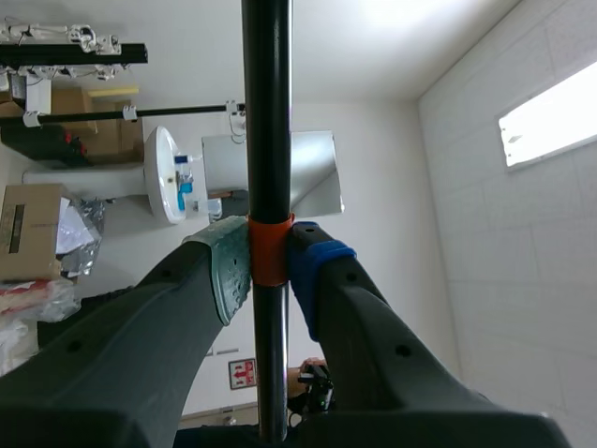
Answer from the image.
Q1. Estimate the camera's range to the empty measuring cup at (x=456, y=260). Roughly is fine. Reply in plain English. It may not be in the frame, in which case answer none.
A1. none

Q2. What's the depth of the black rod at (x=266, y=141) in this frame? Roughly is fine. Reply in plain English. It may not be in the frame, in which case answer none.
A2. About 0.1 m.

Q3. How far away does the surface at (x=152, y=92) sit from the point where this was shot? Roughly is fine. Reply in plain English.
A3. Approximately 2.3 m.

